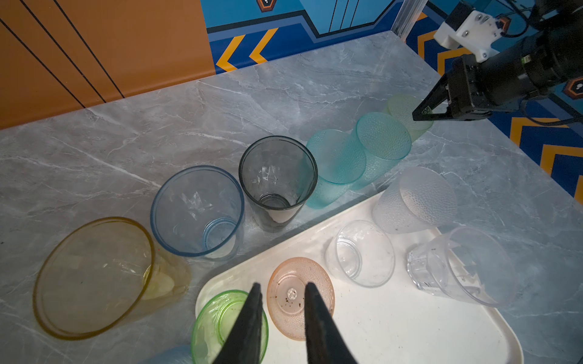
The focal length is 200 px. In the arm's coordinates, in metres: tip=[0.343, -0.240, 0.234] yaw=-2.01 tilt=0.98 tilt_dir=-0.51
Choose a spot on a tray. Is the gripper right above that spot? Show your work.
Tray: at (399, 325)
Spot straight below the gripper: (269, 299)
Gap right in the picture ≈ 0.186 m
Gap up in the picture ≈ -0.032 m
Picture right, in the arm's axes = (cos(yaw), sin(yaw)) = (cos(-2.01), sin(-2.01)) = (-0.425, -0.905)
Picture up, in the arm's axes = (-sin(yaw), cos(yaw)) = (0.905, -0.425)
Move = gap right × picture right + gap up × picture up = 0.186 × (-0.425, -0.905) + (-0.032) × (0.905, -0.425) = (-0.108, -0.155) m
Target = tip + move = (0.343, -0.240) + (-0.108, -0.155) = (0.235, -0.395) m
Distance to move = √((-0.108)² + (-0.155)²) = 0.189 m
Lined up (within 0.02 m)? 0.189 ≥ 0.02, so no
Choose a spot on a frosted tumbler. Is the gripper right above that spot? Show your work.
Frosted tumbler: at (416, 205)
Spot straight below the gripper: (269, 299)
Gap right in the picture ≈ 0.180 m
Gap up in the picture ≈ 0.094 m
Picture right, in the arm's axes = (cos(yaw), sin(yaw)) = (cos(-2.01), sin(-2.01)) = (-0.425, -0.905)
Picture up, in the arm's axes = (-sin(yaw), cos(yaw)) = (0.905, -0.425)
Move = gap right × picture right + gap up × picture up = 0.180 × (-0.425, -0.905) + 0.094 × (0.905, -0.425) = (0.009, -0.203) m
Target = tip + move = (0.343, -0.240) + (0.009, -0.203) = (0.352, -0.443) m
Distance to move = √(0.009² + (-0.203)²) = 0.203 m
Lined up (within 0.02 m)? 0.203 ≥ 0.02, so no
